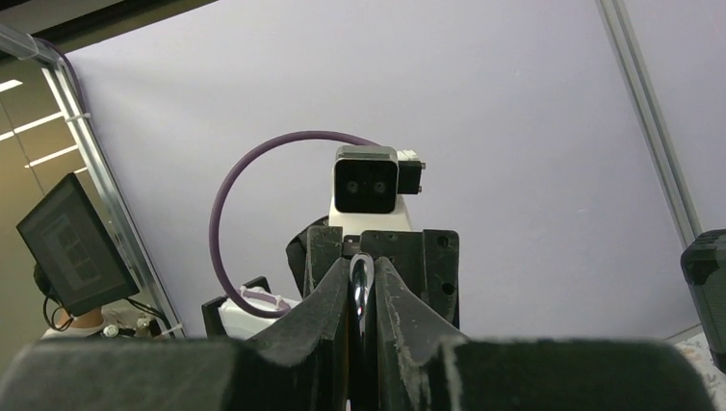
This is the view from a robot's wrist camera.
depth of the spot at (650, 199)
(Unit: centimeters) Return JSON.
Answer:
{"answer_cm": 84.8}
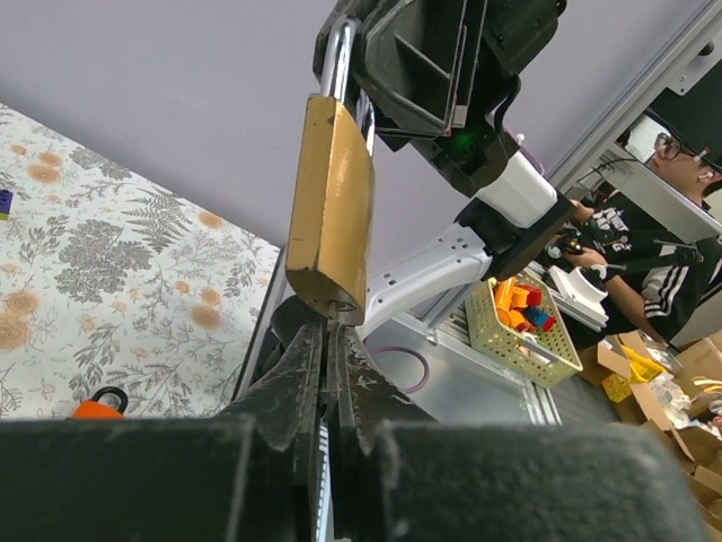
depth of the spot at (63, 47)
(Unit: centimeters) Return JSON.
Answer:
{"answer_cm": 67.9}
